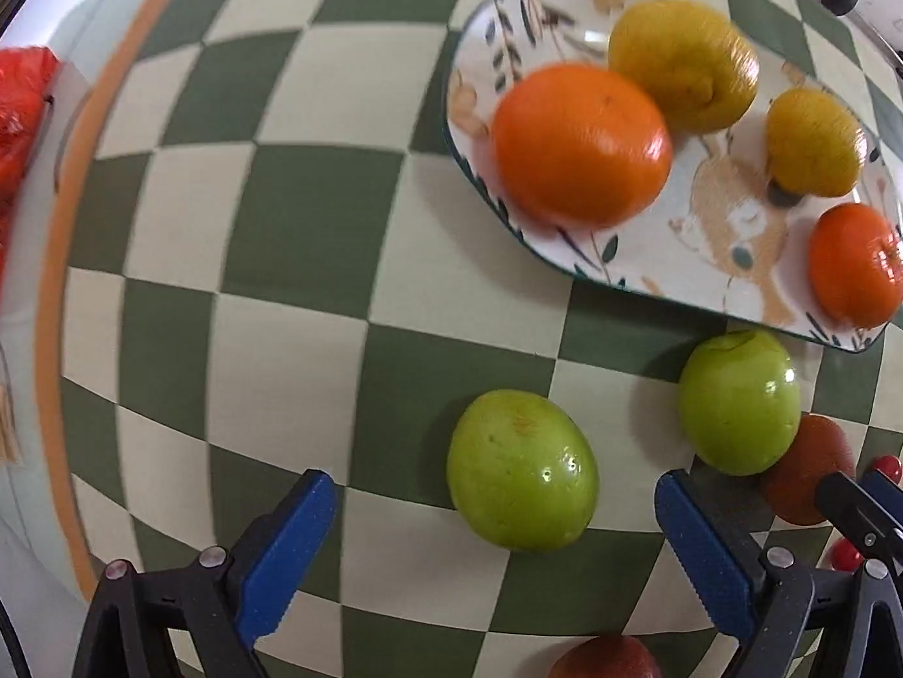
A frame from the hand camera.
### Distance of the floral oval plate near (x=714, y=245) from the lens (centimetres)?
15.1cm

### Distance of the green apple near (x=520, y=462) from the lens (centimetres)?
11.9cm

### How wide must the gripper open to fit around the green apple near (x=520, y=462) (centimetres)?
5.2cm

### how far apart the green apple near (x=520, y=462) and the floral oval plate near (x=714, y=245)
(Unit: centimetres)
12.5cm

